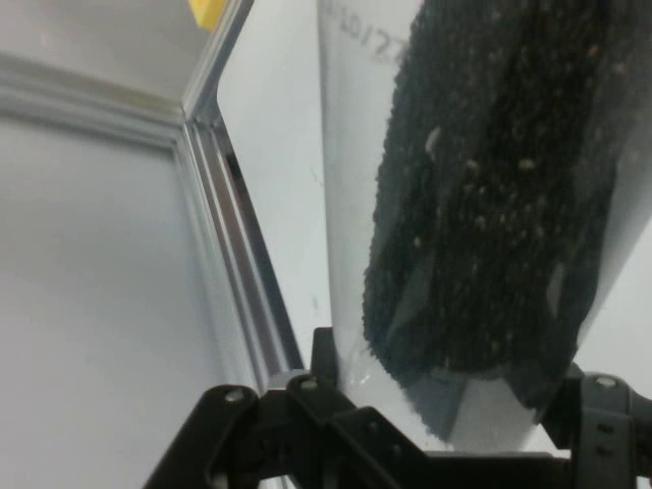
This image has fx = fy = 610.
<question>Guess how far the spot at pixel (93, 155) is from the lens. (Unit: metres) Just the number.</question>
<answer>0.887</answer>
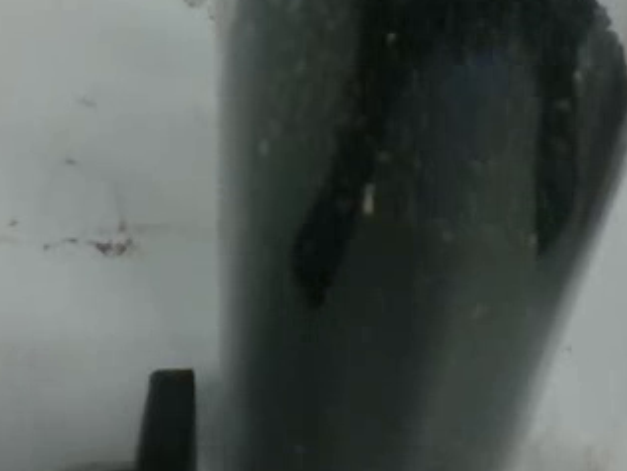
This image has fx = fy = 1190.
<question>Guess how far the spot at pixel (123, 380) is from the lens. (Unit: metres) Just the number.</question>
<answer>0.275</answer>
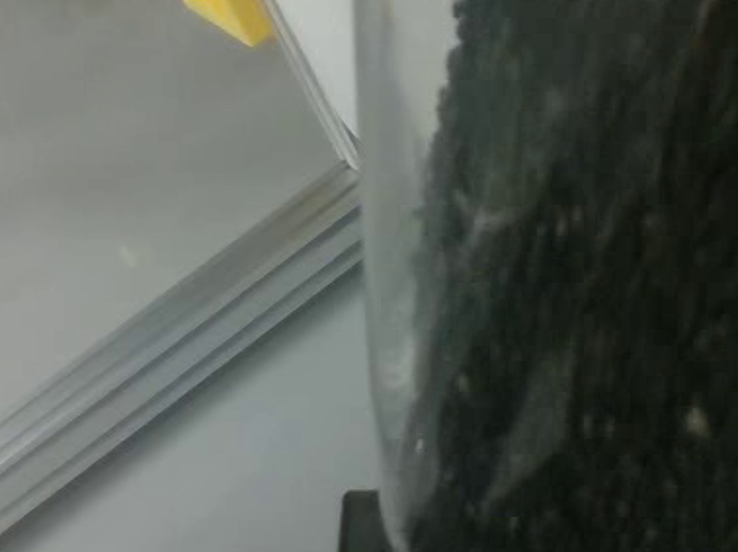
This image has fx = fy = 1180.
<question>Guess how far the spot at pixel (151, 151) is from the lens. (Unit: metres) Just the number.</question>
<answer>1.237</answer>
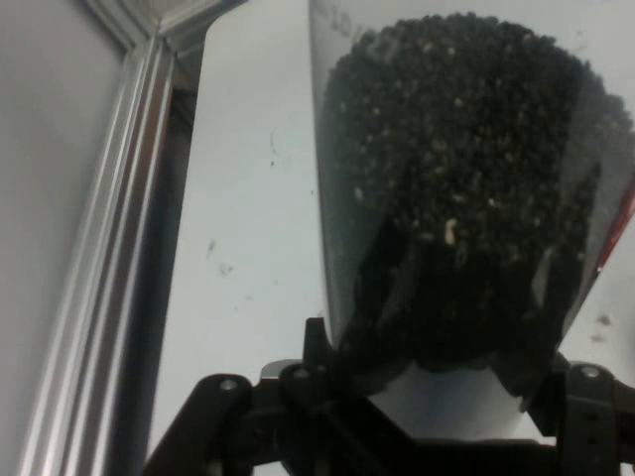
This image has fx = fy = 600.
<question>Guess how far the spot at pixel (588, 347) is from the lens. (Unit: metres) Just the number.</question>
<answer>0.326</answer>
